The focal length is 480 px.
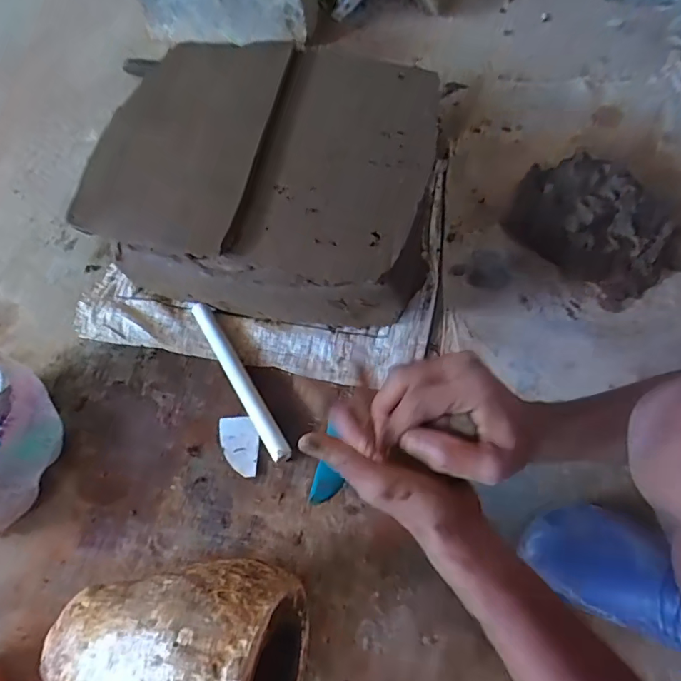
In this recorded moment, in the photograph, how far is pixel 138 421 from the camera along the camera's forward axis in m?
0.663

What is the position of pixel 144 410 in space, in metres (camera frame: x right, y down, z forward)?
(-0.272, 0.097, 0.670)

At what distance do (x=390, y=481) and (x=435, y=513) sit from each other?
0.136 feet

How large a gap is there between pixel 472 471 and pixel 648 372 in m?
0.453

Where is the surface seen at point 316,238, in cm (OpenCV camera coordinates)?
(-2.8, -12.0, 56.6)

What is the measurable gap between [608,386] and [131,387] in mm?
657

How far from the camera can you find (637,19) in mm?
914

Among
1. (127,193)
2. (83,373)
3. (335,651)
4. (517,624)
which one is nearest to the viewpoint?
(517,624)

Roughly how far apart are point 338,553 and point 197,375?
30.9cm

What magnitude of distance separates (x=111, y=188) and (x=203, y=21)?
634 mm

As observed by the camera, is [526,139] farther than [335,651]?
Yes

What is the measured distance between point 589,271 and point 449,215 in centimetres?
22.4

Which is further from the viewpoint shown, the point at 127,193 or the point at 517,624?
the point at 127,193

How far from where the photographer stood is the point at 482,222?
0.758 meters

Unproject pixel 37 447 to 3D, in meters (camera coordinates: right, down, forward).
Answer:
(-0.363, 0.129, 0.579)

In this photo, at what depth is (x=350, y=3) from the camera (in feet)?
3.557

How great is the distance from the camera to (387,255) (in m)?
0.558

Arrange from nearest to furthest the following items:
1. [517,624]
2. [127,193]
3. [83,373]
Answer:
[517,624], [127,193], [83,373]

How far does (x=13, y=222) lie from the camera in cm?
84.2

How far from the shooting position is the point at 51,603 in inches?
22.15

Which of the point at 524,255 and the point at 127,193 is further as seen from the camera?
the point at 524,255

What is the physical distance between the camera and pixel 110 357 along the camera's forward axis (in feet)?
2.334

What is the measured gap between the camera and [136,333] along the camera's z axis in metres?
0.714
